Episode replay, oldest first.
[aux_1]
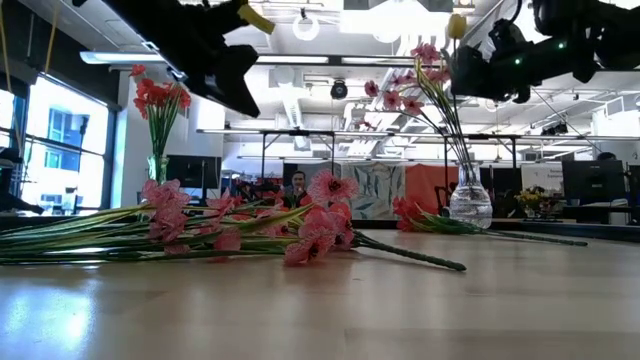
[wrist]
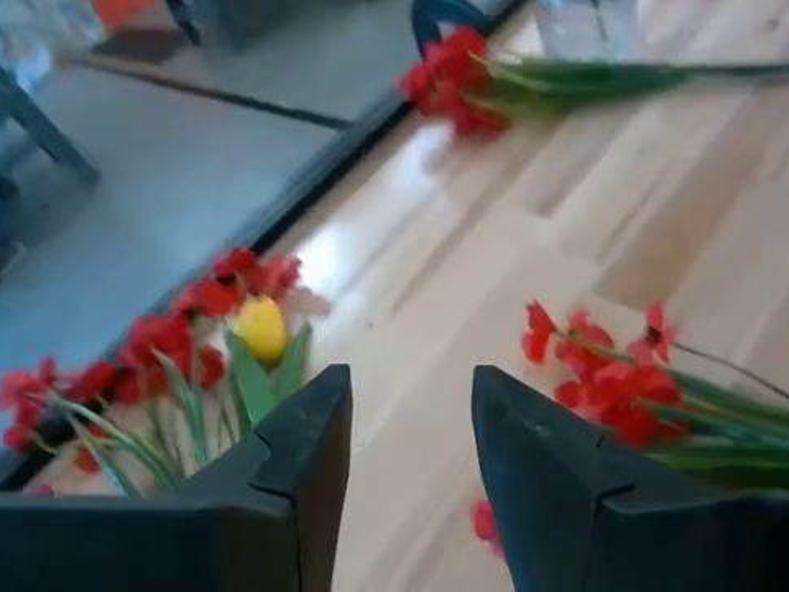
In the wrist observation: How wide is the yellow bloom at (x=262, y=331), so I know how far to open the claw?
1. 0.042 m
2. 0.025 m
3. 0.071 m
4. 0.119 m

1.

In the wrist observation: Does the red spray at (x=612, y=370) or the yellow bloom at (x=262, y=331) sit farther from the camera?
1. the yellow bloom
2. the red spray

1.

